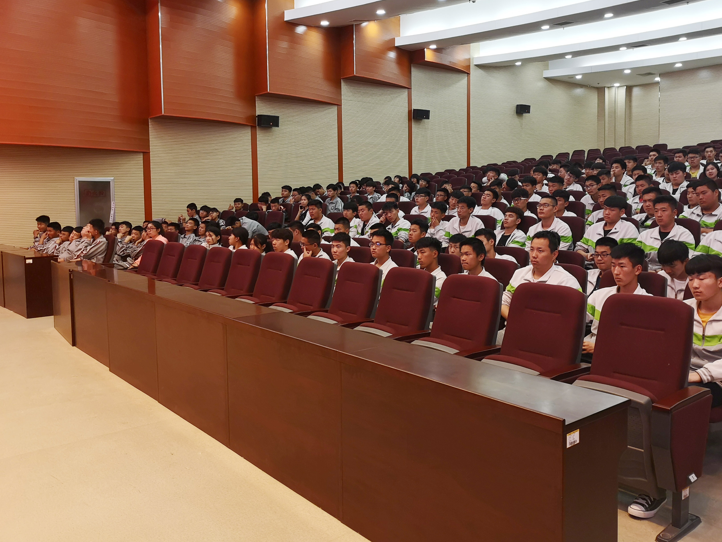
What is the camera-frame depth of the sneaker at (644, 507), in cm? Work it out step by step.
Opposite edges: (629, 505), (662, 505)
Physical size across the view ≈ 15.9 cm
Size in pixels = 662 − 629 = 33 px
Focal length ≈ 630 px
Depth = focal length × physical size ÷ size in pixels = 630 × 15.9 ÷ 33 = 303.5 cm
